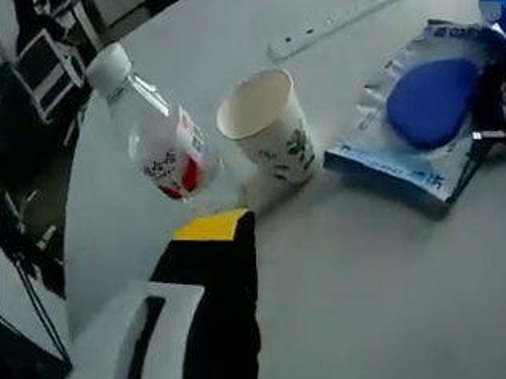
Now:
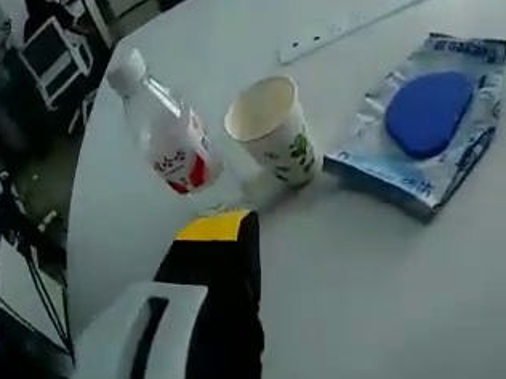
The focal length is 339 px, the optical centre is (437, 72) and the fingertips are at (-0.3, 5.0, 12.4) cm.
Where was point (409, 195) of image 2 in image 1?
[419, 189]
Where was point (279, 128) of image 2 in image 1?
[275, 124]
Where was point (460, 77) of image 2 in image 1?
[464, 64]
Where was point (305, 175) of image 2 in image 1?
[305, 172]
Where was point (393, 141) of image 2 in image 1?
[396, 132]
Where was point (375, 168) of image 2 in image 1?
[380, 162]
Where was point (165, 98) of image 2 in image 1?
[151, 95]
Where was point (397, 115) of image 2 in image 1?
[400, 106]
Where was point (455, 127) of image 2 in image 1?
[463, 115]
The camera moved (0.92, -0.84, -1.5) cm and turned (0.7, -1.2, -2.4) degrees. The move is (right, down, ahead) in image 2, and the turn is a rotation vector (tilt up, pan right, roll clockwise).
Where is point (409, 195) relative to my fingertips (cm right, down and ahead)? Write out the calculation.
Match in image 1: (419, 189)
Lens distortion: small
Without the rotation = (419, 189) rotated by (-0.7, 1.2, 2.4) degrees = (421, 193)
Shift in x = 421 - 409 = 12 px
Pixels from centre = 421 - 437 = -16 px
Depth = (focal length · move right - pixels from centre · move ahead) / shift = (339 · 0.92 - (-16) · (-1.5)) / 12 = (311.88 - 24) / 12 = 287.88 / 12 = 24.0 cm
Right of the camera ≈ -2.1 cm
Down from the camera ≈ 9.2 cm
From the fingertips = (right, down, depth) - fingertips = (-2.1, 9.2, 24.0) - (-0.3, 5.0, 12.4) = (-1.8, 4.2, 11.6) cm
Is that point where the fingertips would close? no
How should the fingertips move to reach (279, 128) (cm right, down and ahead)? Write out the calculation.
Match in image 1: (275, 124)
Lens distortion: too large to triangulate
Depth ≈ 23.1 cm
Right of the camera ≈ -11.8 cm
Down from the camera ≈ 4.2 cm
From the fingertips = (right, down, depth) - fingertips = (-11.8, 4.2, 23.1) - (-0.3, 5.0, 12.4) = (-11.5, -0.8, 10.7) cm
Is that point where the fingertips would close? no
